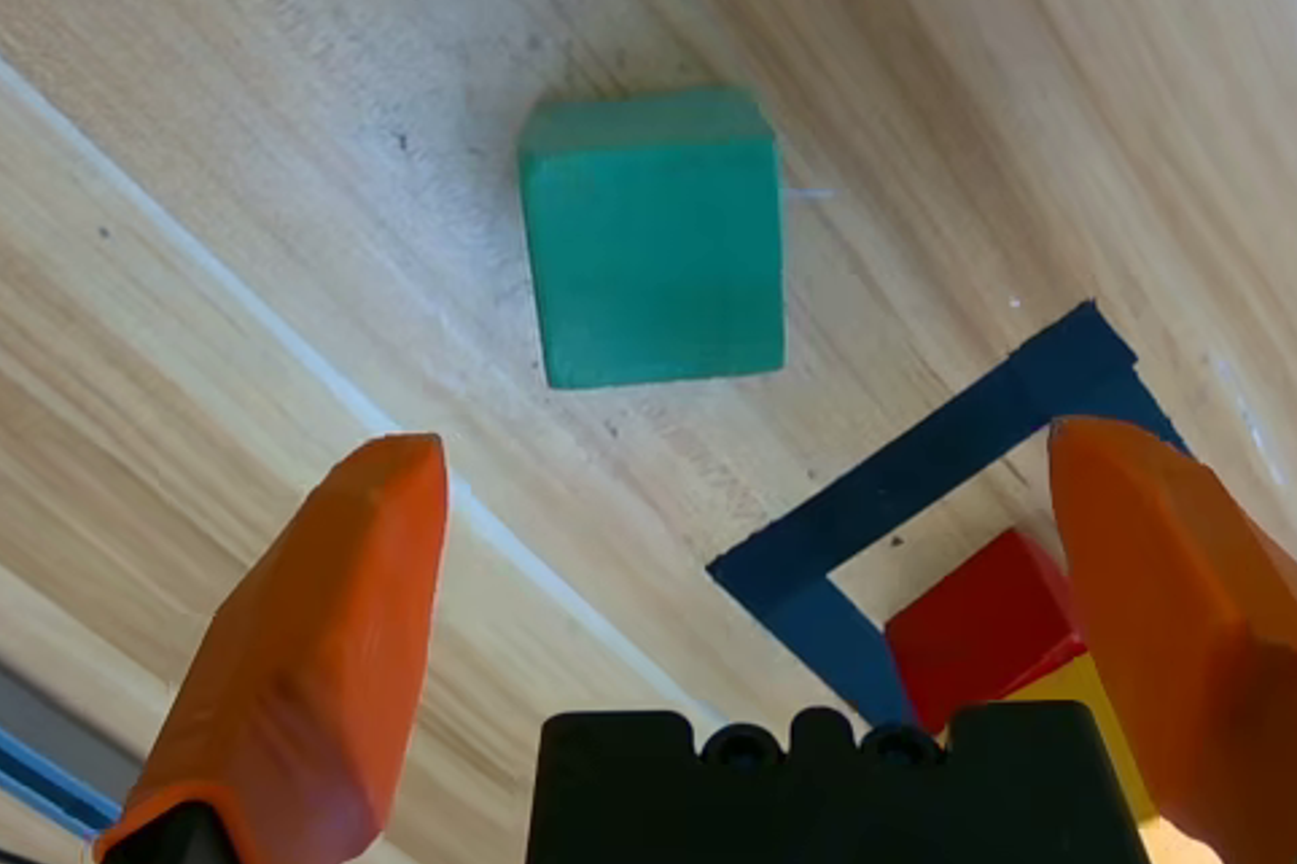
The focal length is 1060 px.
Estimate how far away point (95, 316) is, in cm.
21.0
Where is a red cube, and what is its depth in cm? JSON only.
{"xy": [994, 625], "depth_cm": 23.0}
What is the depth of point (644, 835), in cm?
7.0
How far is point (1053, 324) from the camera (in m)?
0.223
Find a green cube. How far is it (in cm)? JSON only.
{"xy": [652, 195], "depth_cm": 16.4}
